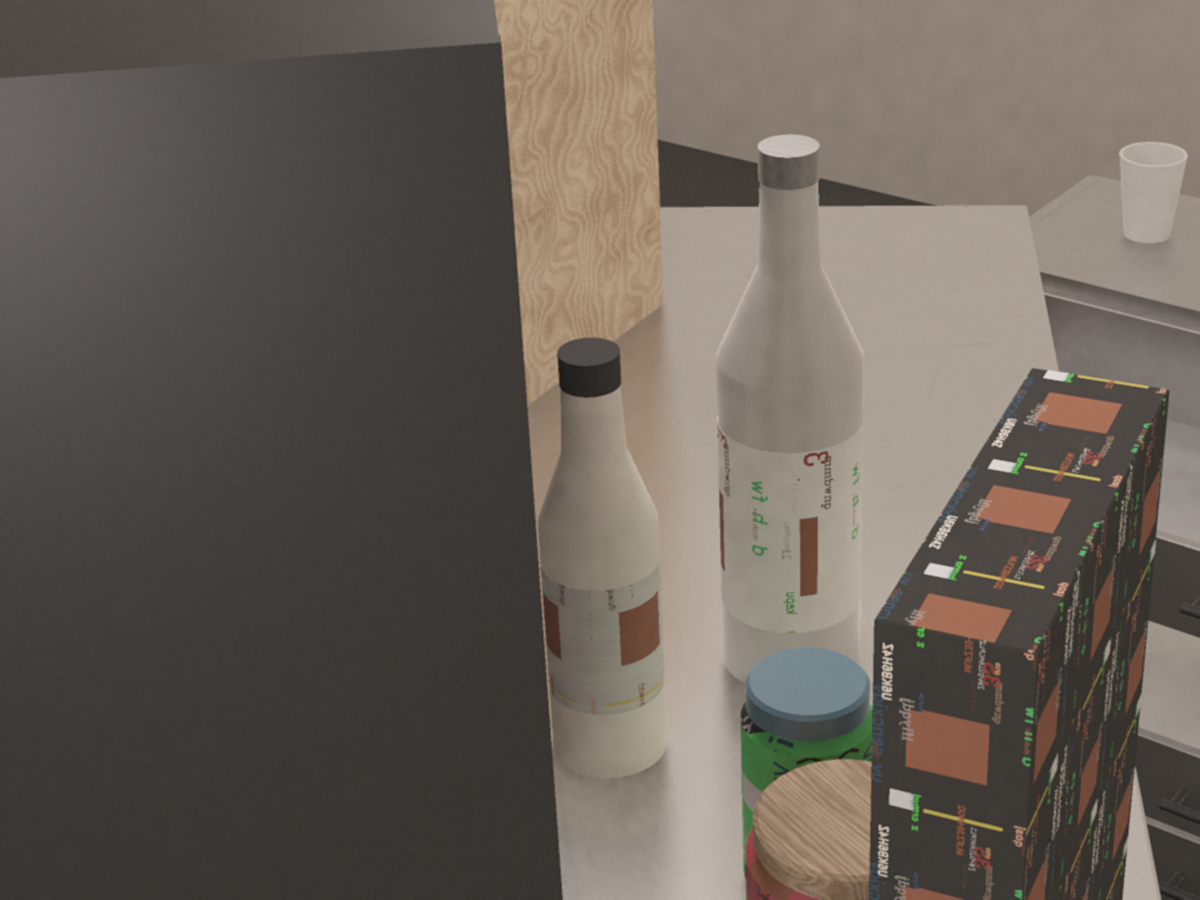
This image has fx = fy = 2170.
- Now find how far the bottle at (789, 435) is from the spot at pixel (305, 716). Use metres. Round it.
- 0.41 m
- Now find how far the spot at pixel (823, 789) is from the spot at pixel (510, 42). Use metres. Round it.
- 0.60 m
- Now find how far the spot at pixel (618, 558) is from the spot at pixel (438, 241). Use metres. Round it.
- 0.41 m
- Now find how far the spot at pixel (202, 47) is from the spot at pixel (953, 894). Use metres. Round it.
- 0.39 m
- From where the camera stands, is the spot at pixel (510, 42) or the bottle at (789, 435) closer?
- The bottle at (789, 435)
